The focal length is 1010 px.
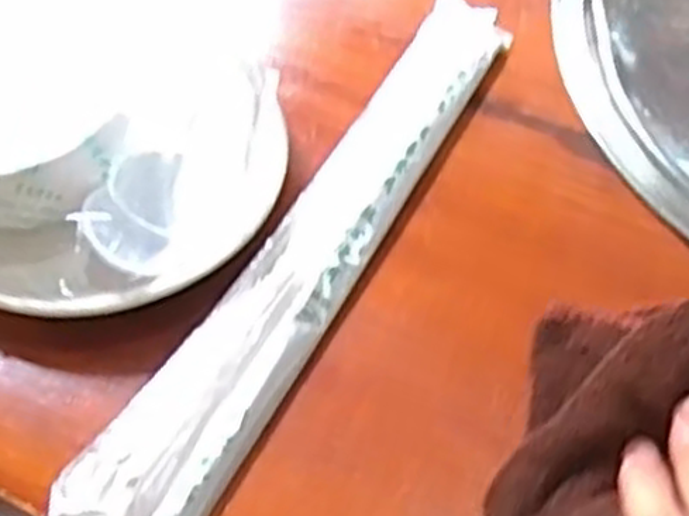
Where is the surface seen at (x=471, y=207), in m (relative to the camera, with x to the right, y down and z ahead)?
(0.052, -0.020, 0.412)

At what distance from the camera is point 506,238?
15.82 inches

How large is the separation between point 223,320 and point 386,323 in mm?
62

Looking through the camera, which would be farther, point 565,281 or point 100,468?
point 565,281

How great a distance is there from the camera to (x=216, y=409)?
356 mm

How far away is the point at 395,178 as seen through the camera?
41.7 centimetres

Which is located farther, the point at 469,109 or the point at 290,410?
the point at 469,109

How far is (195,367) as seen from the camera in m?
0.37

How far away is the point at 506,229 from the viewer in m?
0.41

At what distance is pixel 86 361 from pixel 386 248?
0.12m

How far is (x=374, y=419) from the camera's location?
362 millimetres

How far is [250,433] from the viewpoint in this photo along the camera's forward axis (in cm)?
35.8

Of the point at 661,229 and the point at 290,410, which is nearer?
the point at 290,410

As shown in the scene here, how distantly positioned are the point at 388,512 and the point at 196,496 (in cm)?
6.5

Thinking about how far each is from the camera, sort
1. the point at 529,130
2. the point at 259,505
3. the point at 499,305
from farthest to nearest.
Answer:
the point at 529,130
the point at 499,305
the point at 259,505

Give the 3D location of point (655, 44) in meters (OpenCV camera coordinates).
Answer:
(0.144, -0.099, 0.470)

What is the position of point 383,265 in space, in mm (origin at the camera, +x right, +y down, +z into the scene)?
(16, 3, 399)

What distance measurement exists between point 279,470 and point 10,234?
13.3cm

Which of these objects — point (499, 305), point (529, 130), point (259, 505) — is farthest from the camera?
point (529, 130)

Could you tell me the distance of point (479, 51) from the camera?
18.04 inches

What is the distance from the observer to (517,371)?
1.215 ft

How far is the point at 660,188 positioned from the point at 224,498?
0.703ft

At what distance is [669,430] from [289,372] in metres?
0.14
